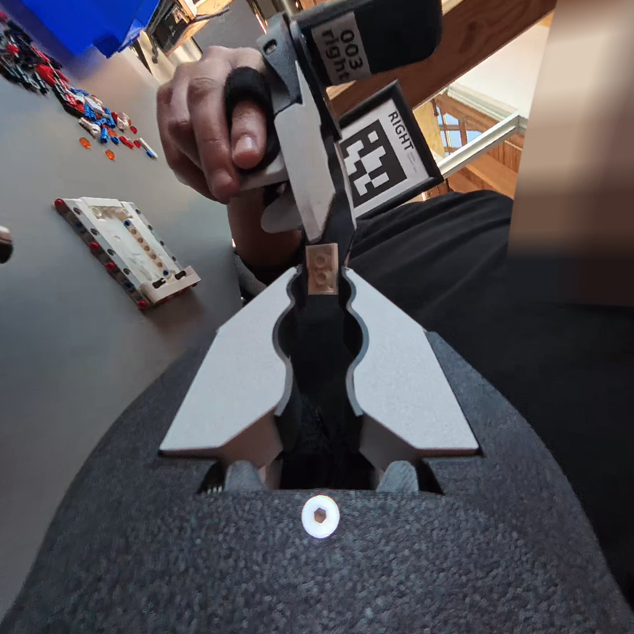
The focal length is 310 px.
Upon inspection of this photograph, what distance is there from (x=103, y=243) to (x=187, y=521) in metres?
0.220

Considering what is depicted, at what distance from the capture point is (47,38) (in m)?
0.297

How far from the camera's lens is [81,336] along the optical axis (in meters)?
0.172

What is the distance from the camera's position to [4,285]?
0.497ft

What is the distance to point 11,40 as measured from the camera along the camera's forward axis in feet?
0.793

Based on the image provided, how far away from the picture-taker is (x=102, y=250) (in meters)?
0.209

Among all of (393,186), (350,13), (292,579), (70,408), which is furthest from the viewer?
(393,186)

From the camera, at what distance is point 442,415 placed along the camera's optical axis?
0.232 ft

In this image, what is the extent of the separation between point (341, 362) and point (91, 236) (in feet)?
0.794

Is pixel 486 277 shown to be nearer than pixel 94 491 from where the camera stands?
No

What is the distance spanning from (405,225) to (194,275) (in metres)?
0.276

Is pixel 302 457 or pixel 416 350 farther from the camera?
pixel 302 457

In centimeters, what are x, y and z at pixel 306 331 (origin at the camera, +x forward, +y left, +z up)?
(36.8, 1.0, -1.5)

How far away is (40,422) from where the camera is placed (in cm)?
13.7

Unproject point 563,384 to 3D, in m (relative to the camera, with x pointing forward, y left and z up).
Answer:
(0.239, -0.197, -0.053)

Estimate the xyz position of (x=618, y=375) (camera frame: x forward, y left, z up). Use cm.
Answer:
(22.9, -23.2, -4.4)

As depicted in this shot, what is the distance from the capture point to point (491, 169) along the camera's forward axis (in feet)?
13.530

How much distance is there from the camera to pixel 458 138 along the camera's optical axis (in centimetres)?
463.2

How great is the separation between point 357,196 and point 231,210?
44.8cm

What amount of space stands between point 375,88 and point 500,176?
4223 mm

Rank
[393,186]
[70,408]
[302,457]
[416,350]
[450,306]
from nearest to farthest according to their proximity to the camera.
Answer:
[416,350]
[70,408]
[302,457]
[450,306]
[393,186]

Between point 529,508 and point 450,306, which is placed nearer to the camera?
point 529,508

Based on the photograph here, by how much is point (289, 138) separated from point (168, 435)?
129mm
